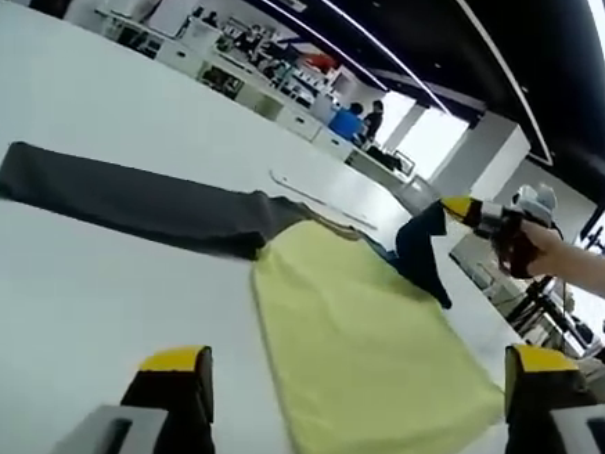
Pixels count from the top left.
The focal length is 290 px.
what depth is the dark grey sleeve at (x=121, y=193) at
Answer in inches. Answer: It's about 9.8 inches away.
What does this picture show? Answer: A yellow-green shirt with dark sleeves lies on a white table while a hand-held gripper holds one of its sleeves.
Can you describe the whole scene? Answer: A long-sleeved shirt with a yellow-green body and dark sleeves is spread on a large white table, and a hand on the right holds a gripper with a yellow tip at one sleeve. Two more yellow-and-black gripper fingers show at the bottom of the view. Behind the table is a room with cluttered white counters, people, bright windows and a dark ceiling with strip lights.
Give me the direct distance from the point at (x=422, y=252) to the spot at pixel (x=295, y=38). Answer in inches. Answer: 252.8 inches or so.
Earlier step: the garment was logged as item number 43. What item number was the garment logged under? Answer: It was logged as item number 43.
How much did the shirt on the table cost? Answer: I can't tell the shirt's price from the photo.
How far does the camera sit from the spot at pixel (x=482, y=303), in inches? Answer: Close to 27.0 inches.
